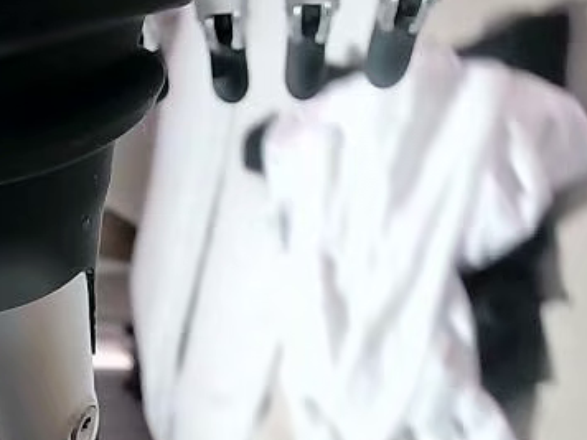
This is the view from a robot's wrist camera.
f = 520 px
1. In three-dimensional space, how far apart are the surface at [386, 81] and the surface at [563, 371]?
247 millimeters.
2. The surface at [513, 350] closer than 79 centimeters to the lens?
Yes.
